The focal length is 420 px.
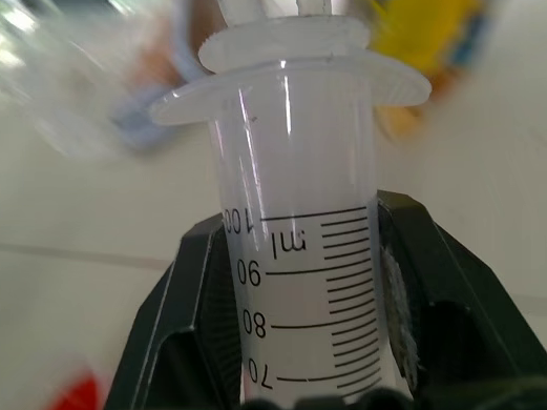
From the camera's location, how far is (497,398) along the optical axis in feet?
0.181

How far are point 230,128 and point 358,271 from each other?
0.037 metres

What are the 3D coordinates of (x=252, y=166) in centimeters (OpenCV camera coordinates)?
(-0.4, -0.7, 7.8)

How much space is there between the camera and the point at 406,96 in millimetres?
96

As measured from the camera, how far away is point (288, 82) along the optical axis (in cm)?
7.6

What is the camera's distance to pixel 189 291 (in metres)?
0.069

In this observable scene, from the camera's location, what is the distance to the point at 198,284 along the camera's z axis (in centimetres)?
7.0

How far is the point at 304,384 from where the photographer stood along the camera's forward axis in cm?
7.9

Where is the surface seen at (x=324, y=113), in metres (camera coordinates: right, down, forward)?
(0.010, -0.017, 0.077)

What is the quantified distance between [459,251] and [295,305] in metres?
0.030

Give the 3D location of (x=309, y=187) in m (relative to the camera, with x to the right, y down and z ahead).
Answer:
(0.007, -0.003, 0.077)

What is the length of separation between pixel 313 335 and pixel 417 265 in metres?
0.024

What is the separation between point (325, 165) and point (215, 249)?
0.026m

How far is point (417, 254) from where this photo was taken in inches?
2.71

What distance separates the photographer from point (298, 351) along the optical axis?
79mm

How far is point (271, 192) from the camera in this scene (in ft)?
0.253

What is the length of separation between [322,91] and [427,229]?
3.1 centimetres

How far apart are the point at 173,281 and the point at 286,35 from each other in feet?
0.159
